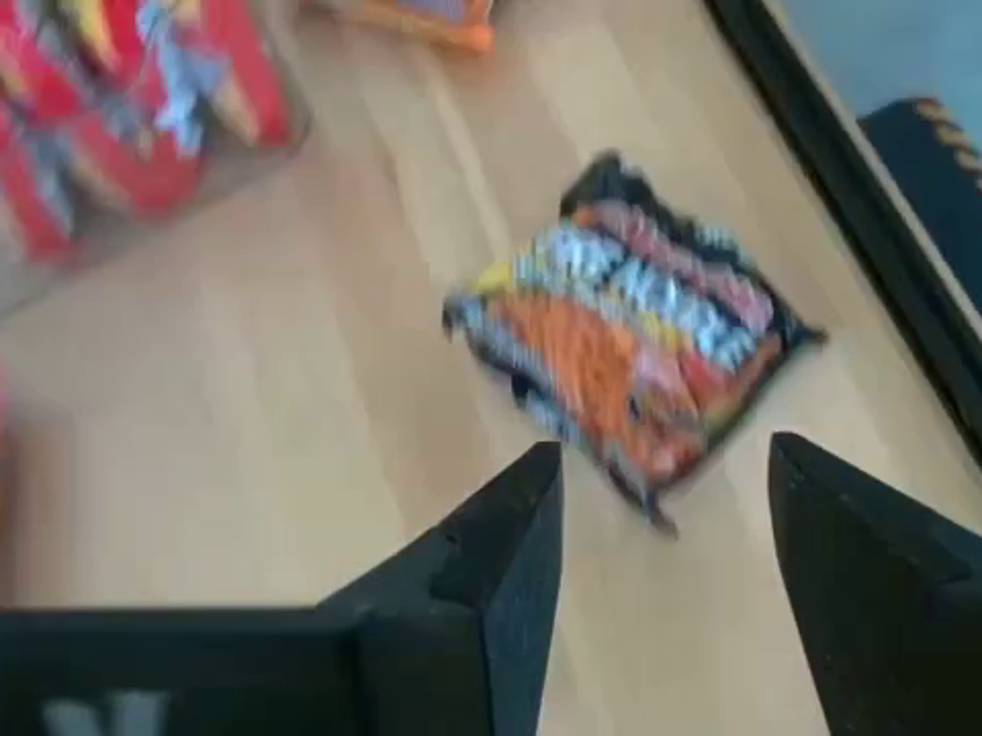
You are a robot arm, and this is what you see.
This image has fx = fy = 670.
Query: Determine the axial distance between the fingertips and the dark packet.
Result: ~16.7cm
